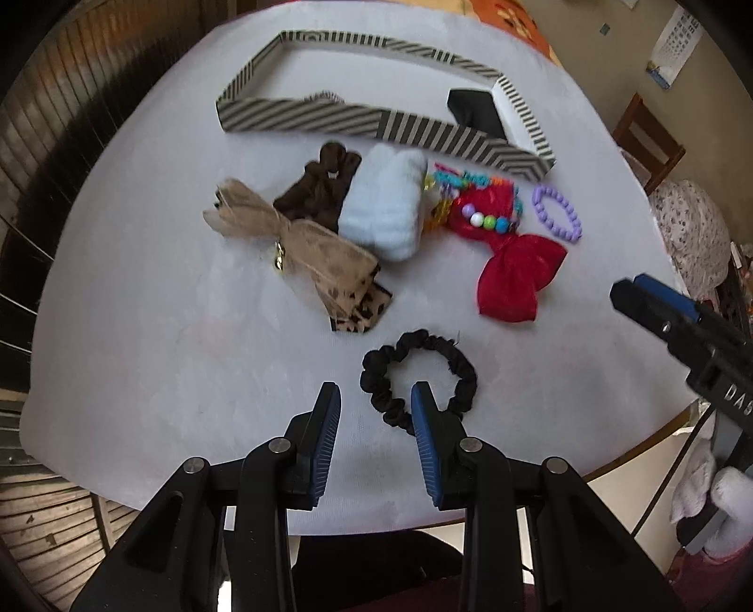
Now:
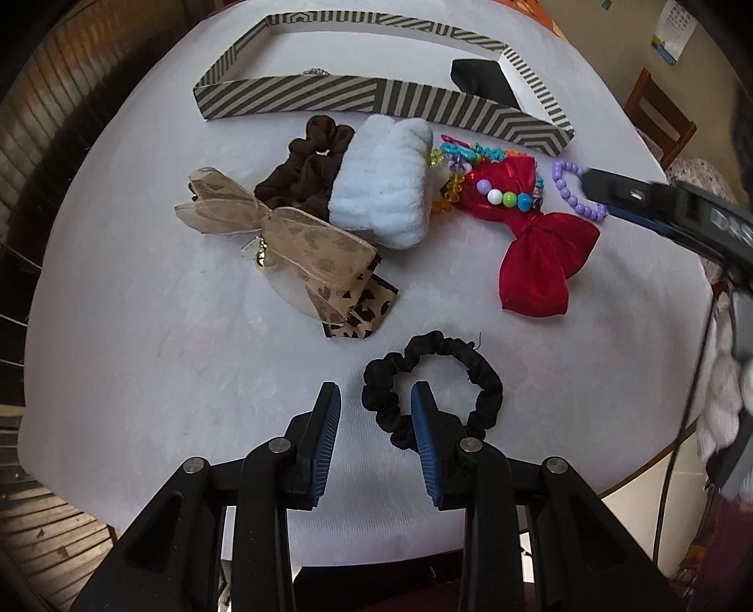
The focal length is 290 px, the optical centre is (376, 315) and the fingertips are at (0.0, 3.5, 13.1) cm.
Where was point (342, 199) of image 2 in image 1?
[349, 217]
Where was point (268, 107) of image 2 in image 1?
[283, 125]
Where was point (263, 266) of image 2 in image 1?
[280, 268]
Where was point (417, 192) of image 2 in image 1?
[412, 215]
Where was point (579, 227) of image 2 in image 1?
[549, 247]
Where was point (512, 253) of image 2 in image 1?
[490, 267]
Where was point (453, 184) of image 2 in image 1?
[442, 207]
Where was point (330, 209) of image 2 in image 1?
[339, 224]
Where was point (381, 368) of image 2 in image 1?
[377, 357]
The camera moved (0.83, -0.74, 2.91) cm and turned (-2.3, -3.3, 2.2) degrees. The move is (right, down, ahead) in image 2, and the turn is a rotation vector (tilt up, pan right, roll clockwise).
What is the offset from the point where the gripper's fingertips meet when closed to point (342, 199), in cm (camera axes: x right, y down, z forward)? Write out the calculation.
Same point in image 1: (349, 217)
Lens distortion: small
Without the rotation = (349, 217) rotated by (2.3, 3.3, -2.2) degrees = (362, 205)
Disparity in x = 362 - 342 = 20 px
Pixels from centre = 362 - 376 = -14 px
Depth = (focal length * move right - pixels from centre * move ahead) / disparity = (290 * 0.83 - (-14) * 2.91) / 20 = (240.7 - (-40.74)) / 20 = 281.44 / 20 = 14.1 cm
Right of the camera ~ -1.8 cm
Down from the camera ~ -6.0 cm
Offset = (right, down, depth) - fingertips = (-1.8, -6.0, 14.1) - (0.0, 3.5, 13.1) = (-1.8, -9.5, 1.0) cm
Between the fingers? no
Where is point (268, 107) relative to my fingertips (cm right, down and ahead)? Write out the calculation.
Same point in image 1: (283, 125)
Lens distortion: too large to triangulate
Depth ~ 17.2 cm
Right of the camera ~ -8.5 cm
Down from the camera ~ -16.3 cm
Offset = (right, down, depth) - fingertips = (-8.5, -16.3, 17.2) - (0.0, 3.5, 13.1) = (-8.5, -19.8, 4.1) cm
Between the fingers? no
